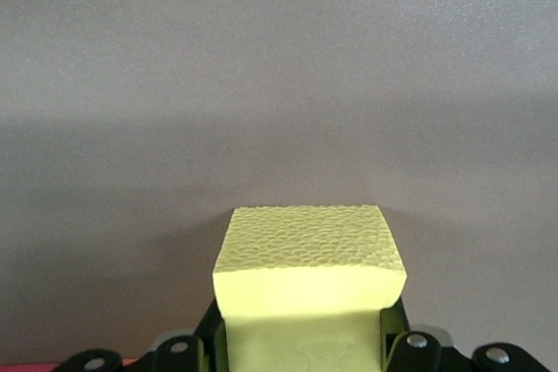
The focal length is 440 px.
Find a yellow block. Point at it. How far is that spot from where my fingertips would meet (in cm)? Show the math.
Where the fingertips would meet: pixel (309, 303), depth: about 16.4 cm
Yellow block: pixel (306, 276), depth: about 12.4 cm
Ahead = object depth - fingertip depth = 12.4 - 16.4 = -4.0 cm
Right of the fingertips: about 0.2 cm
Down from the fingertips: about -2.2 cm
Total distance = sqrt(ahead^2 + right^2 + down^2) = sqrt((-4.0)^2 + 0.2^2 + (-2.2)^2) = 4.6 cm
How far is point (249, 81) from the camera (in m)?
0.175
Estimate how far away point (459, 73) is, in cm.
18.3
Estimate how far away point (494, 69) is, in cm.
18.4
